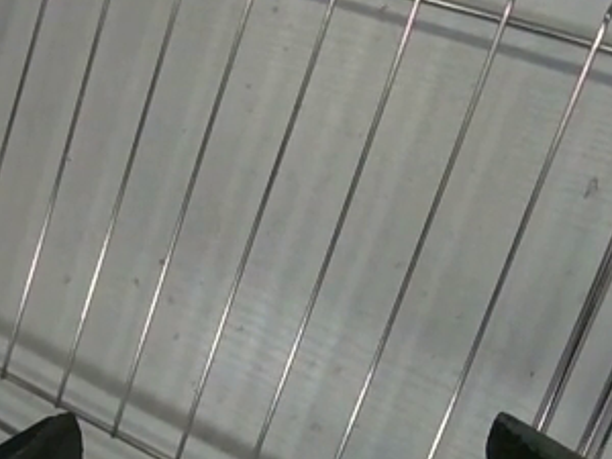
Along the camera's viewing axis, the surface at (x=13, y=270) is 37 cm out.
Of the surface at (x=15, y=62) and the surface at (x=321, y=19), the one farther from the camera is the surface at (x=15, y=62).
The distance separating the surface at (x=453, y=270) and the surface at (x=294, y=378) is roughly 8 cm.
From where the picture was taken, the surface at (x=294, y=378) is about 32 cm away.
